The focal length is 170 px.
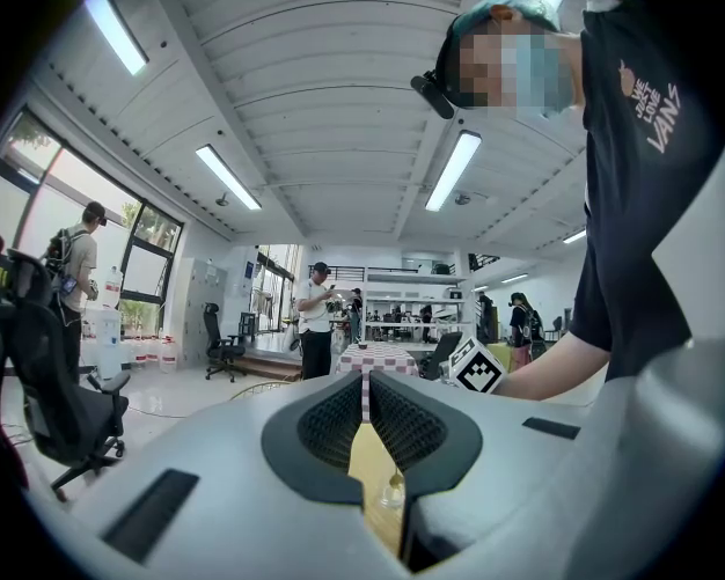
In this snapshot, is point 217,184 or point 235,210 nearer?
point 217,184

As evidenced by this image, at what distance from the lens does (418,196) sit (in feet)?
8.41

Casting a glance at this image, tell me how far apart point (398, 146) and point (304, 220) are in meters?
2.41

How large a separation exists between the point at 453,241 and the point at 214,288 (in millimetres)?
5296

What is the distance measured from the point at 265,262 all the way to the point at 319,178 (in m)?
4.41

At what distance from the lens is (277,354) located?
342.7 cm

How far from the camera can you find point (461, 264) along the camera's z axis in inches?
144.88

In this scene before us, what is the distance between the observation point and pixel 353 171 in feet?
7.02

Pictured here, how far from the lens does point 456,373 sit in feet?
0.72

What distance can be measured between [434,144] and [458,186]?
1.06m

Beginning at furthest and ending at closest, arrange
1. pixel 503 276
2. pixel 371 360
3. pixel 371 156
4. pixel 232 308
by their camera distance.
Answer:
pixel 503 276 > pixel 232 308 > pixel 371 156 > pixel 371 360

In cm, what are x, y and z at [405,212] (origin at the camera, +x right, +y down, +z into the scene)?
(74.3, -133.3, 279.3)

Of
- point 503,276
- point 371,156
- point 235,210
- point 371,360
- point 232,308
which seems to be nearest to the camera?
point 371,360

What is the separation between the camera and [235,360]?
9.581ft

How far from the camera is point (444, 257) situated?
5.26 m

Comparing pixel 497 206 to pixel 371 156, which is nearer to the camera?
pixel 371 156

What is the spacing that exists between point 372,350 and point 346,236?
9.361ft

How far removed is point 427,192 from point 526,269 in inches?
176.18

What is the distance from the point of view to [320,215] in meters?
3.25

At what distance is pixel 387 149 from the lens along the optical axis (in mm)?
1753

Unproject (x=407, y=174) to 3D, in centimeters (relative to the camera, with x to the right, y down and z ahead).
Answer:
(62.0, -162.2, 213.0)

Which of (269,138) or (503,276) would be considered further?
(503,276)

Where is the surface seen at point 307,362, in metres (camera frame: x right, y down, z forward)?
(-0.691, 0.920, 2.059)
